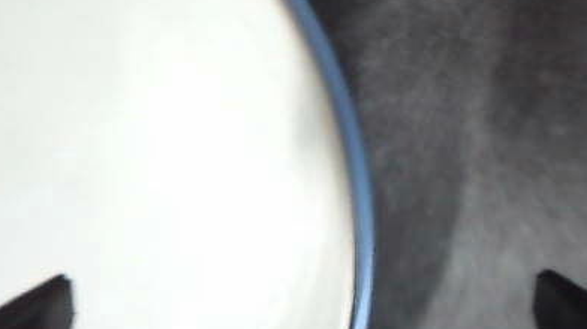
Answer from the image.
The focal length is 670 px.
* **gripper tip distance to the white plate @ (69, 120):** 10.2 cm
